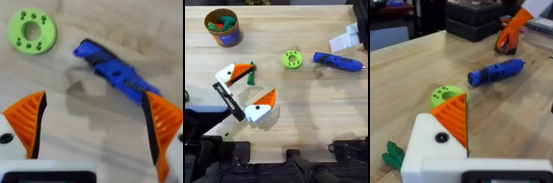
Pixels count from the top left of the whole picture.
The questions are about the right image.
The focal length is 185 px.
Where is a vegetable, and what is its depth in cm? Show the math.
Position in the image: (394, 153)
Opposite edges: (389, 165), (397, 146)
Size in pixels = sqrt((397 - 389)^2 + (165 - 146)^2) = 21 px
Real size: about 3.2 cm
Distance = focal length * real size / size in pixels = 185 * 3.2 / 21 = 28.2 cm
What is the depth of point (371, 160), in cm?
31.2
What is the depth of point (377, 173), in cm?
29.7
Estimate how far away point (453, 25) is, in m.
0.778
